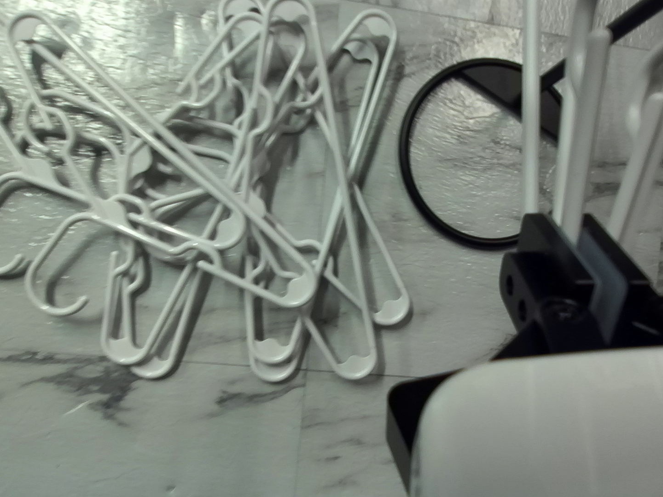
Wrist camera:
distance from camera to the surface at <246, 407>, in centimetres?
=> 39.5 centimetres.
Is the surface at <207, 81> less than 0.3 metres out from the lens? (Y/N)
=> N.
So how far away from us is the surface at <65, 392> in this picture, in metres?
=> 0.383 metres.
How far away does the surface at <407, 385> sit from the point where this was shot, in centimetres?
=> 10.3 centimetres.
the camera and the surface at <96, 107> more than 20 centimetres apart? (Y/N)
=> Y.
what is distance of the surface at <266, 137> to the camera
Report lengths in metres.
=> 0.388 metres.
